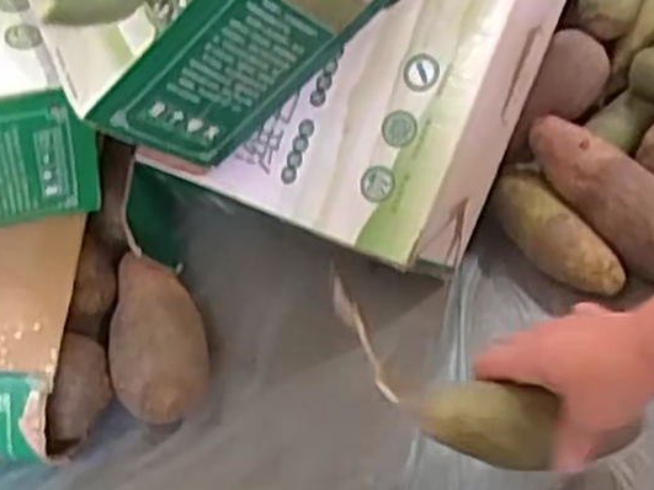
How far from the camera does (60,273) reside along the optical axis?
75.1 cm

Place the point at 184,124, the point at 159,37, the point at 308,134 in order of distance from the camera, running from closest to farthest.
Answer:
the point at 159,37
the point at 184,124
the point at 308,134

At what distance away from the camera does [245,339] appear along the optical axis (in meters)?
0.795

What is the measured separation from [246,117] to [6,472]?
34.0 centimetres

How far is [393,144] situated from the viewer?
704mm

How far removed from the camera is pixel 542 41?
2.495 ft

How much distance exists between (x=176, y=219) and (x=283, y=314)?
0.134 meters

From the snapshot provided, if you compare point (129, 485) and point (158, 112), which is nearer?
point (158, 112)

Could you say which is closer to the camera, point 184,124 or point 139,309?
point 184,124

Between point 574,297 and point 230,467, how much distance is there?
1.054 ft

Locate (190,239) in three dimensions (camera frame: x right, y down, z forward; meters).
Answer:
(-0.123, -0.005, 0.832)

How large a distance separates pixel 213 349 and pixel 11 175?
0.720 ft

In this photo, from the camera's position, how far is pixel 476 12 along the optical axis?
2.270ft

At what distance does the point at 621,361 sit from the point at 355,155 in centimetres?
28.4

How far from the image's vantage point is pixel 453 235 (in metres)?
0.754

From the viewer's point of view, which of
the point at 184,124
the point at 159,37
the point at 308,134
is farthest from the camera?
the point at 308,134

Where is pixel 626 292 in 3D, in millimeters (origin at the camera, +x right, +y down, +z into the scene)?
(255, 40, 779)

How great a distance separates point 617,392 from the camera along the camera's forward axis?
52.3cm

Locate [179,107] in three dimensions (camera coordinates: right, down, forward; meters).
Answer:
(-0.105, -0.097, 0.653)

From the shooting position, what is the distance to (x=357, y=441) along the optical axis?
0.748 meters

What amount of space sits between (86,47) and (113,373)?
24.9 centimetres

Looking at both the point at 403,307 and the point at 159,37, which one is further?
the point at 403,307

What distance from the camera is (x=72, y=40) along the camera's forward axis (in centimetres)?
63.9
